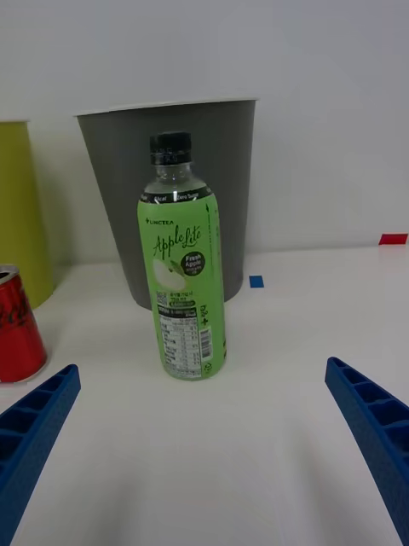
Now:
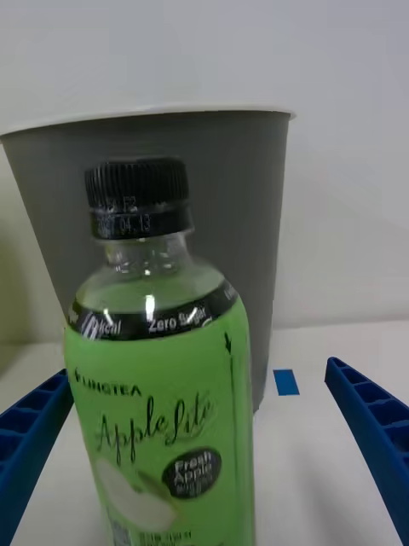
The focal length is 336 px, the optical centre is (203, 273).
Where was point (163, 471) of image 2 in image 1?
[181, 260]
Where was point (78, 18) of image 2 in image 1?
[110, 20]
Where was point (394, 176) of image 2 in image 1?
[340, 137]
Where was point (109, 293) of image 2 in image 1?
[160, 187]
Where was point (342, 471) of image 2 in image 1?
[282, 319]
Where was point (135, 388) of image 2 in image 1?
[171, 221]
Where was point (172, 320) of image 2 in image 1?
[185, 196]
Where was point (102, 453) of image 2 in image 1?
[156, 256]
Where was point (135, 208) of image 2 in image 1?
[171, 152]
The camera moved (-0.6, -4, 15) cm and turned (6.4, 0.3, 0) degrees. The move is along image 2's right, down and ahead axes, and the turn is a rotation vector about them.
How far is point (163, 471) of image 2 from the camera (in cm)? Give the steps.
Same point in image 1: (181, 260)
Lens distortion: small
Corrected for the turn = (181, 260) rotated by (-6.4, -0.3, 0) degrees = (179, 298)
Disparity in y = 298 - 471 = -173 px
Pixels from centre = 298 - 273 = 25 px
Depth = (focal length * move down - pixels from centre * move ahead) / disparity = (336 * (-4) - 25 * 15) / (-173) = (-1344 - 375) / (-173) = -1719 / (-173) = 9.9 cm
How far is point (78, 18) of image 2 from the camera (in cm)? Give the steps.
Same point in image 1: (110, 20)
Lens distortion: small
Corrected for the turn = (110, 20) rotated by (-6.4, -0.3, 0) degrees = (115, 74)
Disparity in y = 74 - 18 = 56 px
Pixels from centre = 74 - 273 = -199 px
Depth = (focal length * move down - pixels from centre * move ahead) / disparity = (336 * (-4) - (-199) * 15) / 56 = (-1344 - (-2985)) / 56 = 1641 / 56 = 29.3 cm
